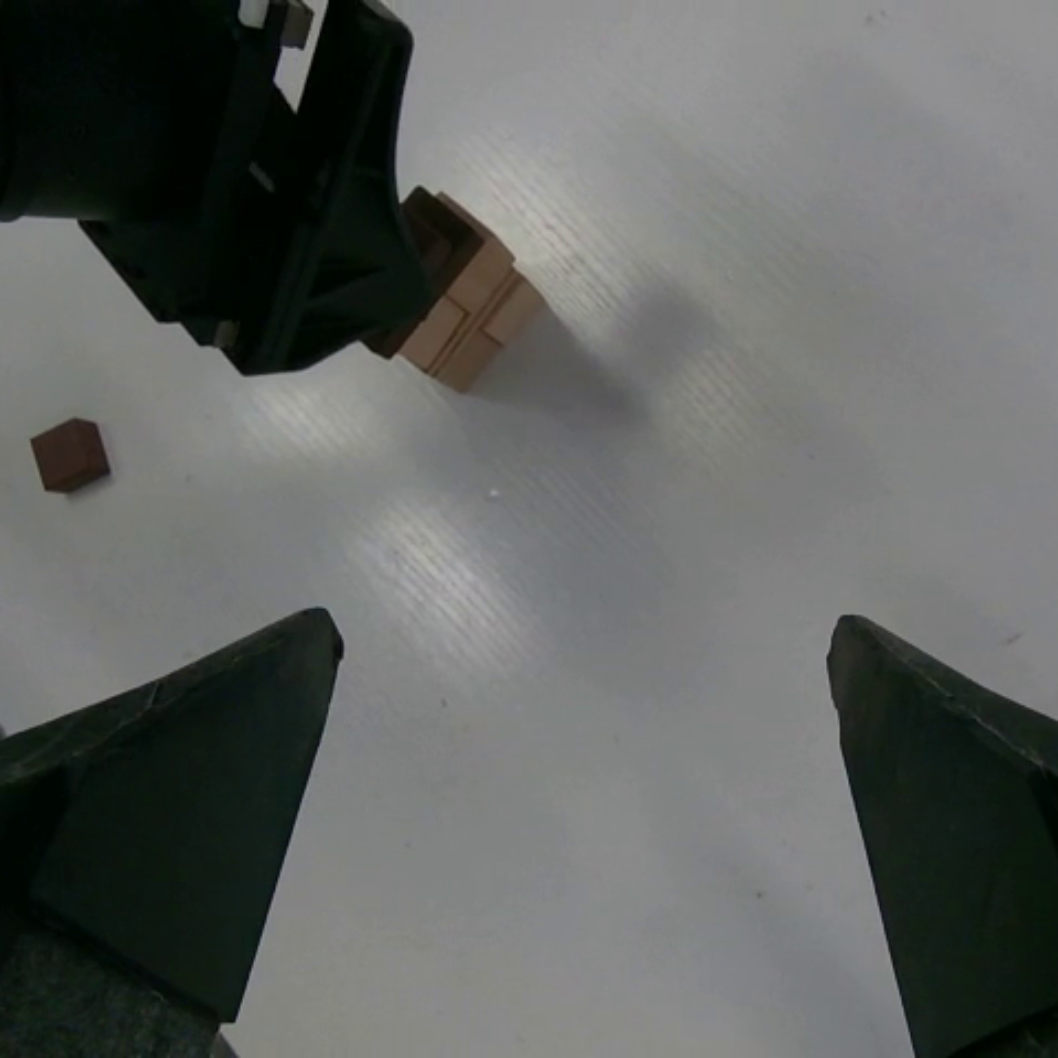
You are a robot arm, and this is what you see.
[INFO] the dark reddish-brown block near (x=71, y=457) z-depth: 44.0 centimeters.
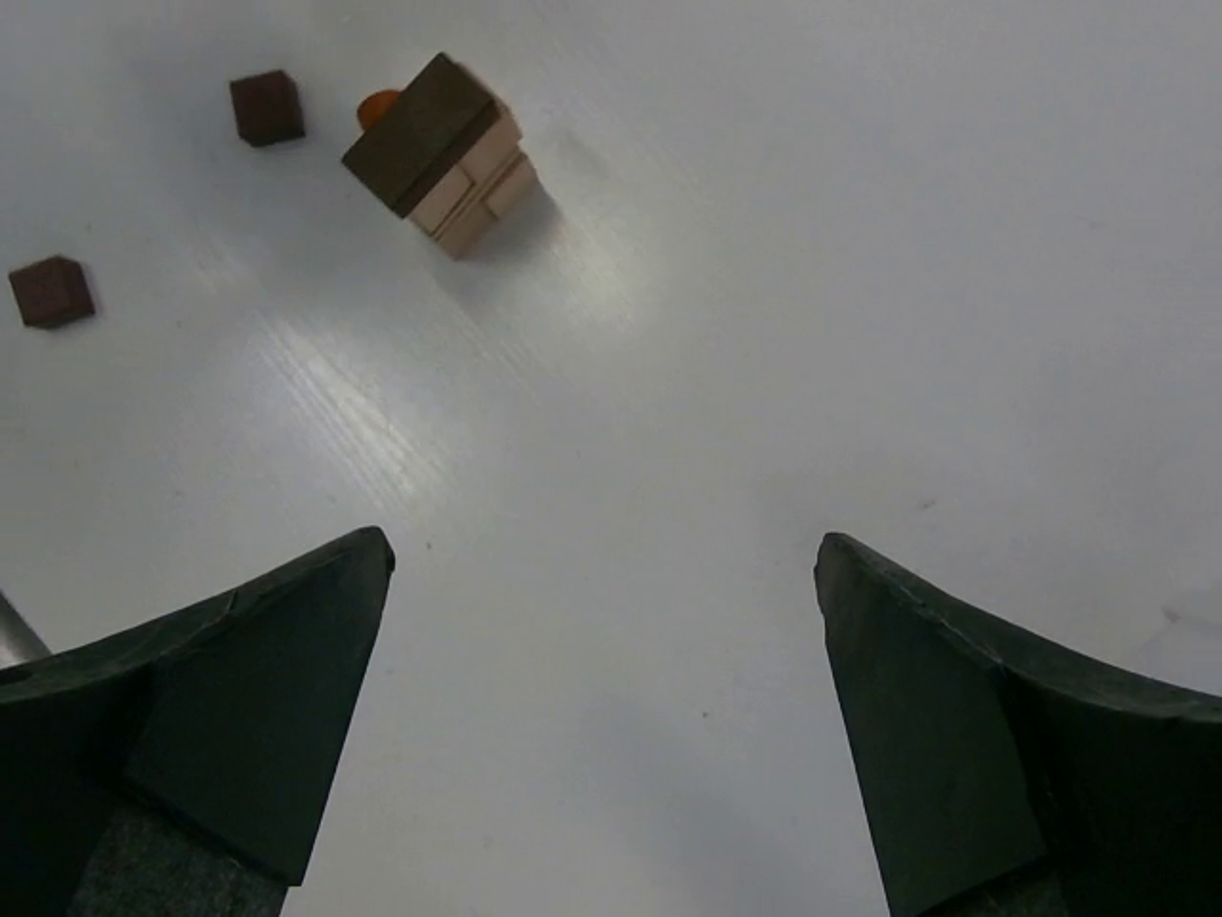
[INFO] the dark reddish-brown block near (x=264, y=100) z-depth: 37.7 centimeters.
